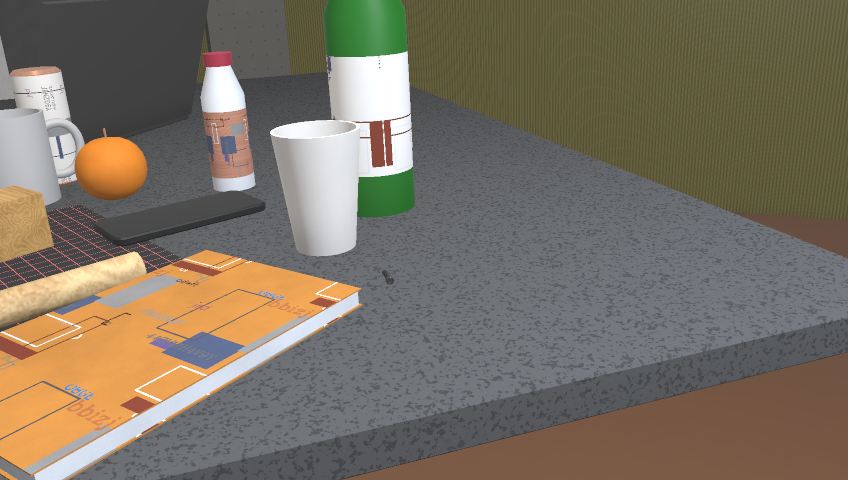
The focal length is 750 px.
### Which is farther from the spot the photo was taken from, the mug located at (32, 152) or the cup located at (320, 183)?
the mug

### Work out whether the laptop located at (124, 61) or the phone located at (177, 217) is the more distant one.
the laptop

### How far is the spot at (542, 261) from where the picture was taken?
23.2 inches

### Tell me how far into the scene the spot at (170, 310) sits, measured from the camera.
19.7 inches

### the depth at the spot at (786, 276)?
21.3 inches

